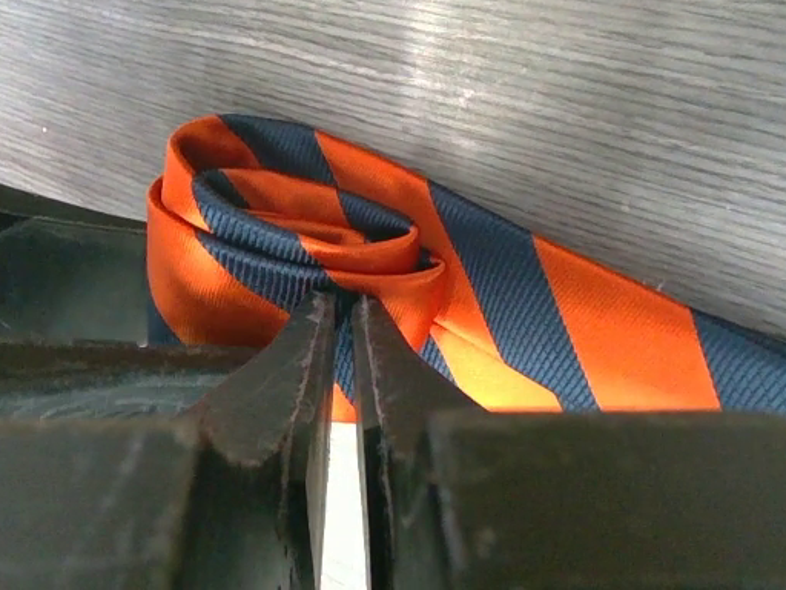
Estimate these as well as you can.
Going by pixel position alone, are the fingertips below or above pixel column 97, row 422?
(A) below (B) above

(B) above

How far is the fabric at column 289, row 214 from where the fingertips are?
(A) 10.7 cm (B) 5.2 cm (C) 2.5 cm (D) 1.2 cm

(C) 2.5 cm

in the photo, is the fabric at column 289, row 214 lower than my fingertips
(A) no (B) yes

(A) no

